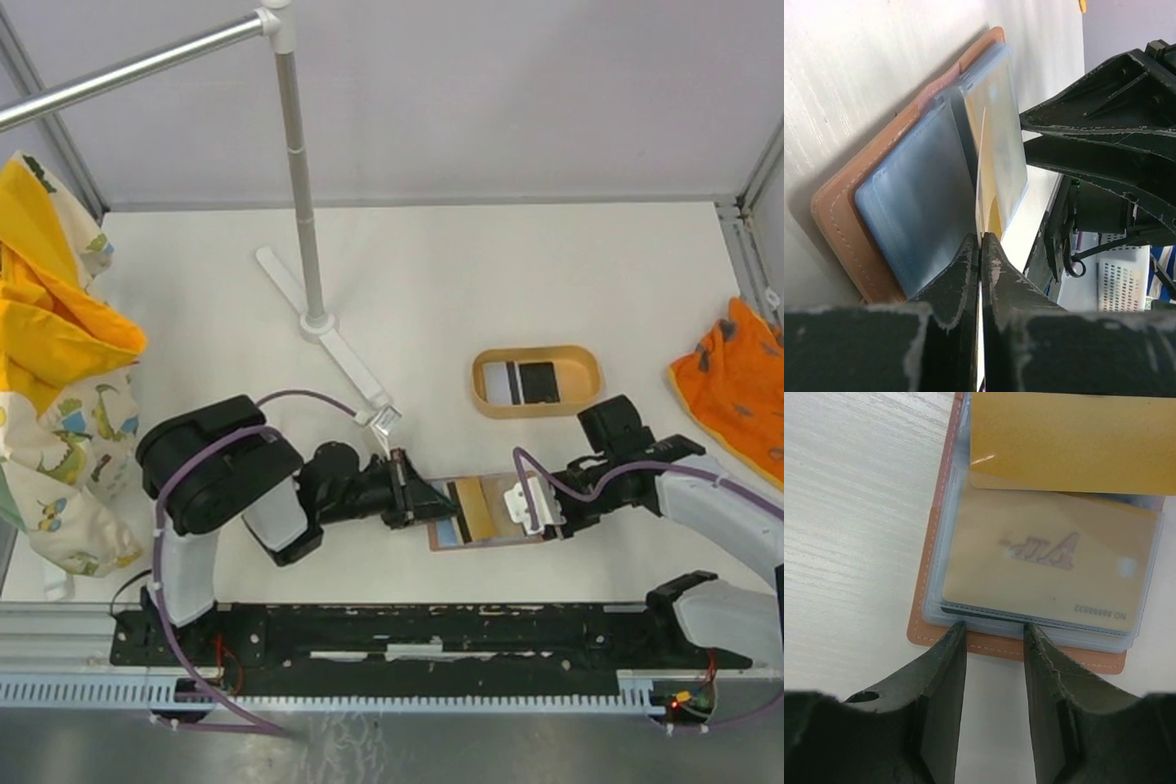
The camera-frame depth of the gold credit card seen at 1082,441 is 12.9 cm.
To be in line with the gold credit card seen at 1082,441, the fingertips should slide 3.3 cm right.
